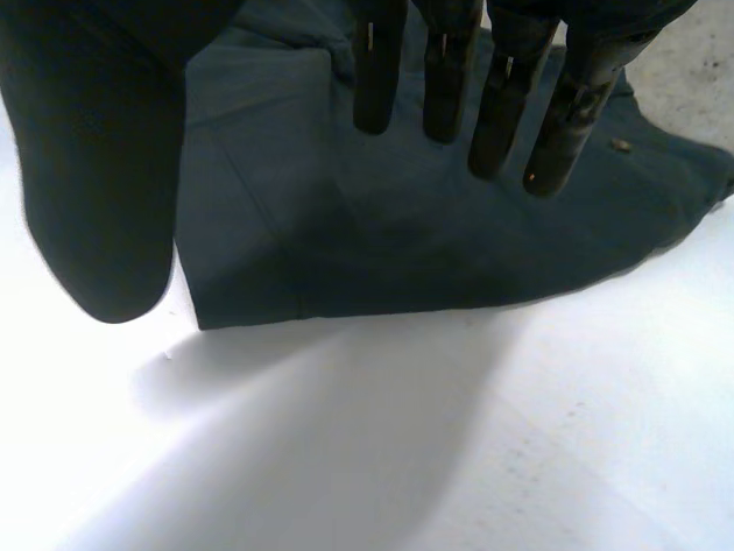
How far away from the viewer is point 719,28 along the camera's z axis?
0.492m

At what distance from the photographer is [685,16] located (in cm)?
50.4

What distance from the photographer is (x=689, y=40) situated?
0.510 meters

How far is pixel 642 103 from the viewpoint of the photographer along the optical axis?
558 mm
